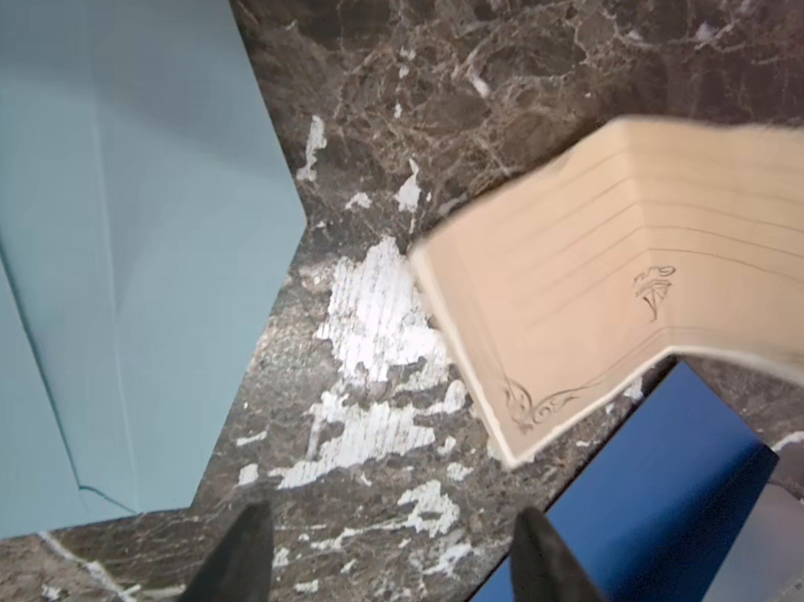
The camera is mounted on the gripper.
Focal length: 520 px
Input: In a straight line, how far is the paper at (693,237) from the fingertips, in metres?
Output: It's 0.171 metres.
